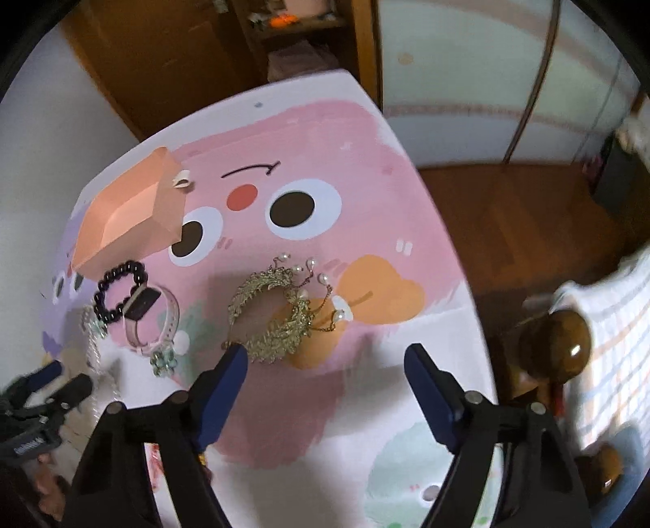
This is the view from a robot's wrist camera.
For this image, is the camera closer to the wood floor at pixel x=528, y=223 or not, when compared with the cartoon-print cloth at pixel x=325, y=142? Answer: no
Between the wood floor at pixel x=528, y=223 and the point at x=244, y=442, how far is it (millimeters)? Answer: about 1327 millimeters
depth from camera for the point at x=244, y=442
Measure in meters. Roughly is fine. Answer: about 0.15 meters
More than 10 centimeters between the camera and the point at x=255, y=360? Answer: yes
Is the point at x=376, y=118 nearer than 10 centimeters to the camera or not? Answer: no
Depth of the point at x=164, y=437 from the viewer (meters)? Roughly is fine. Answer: about 0.05 meters
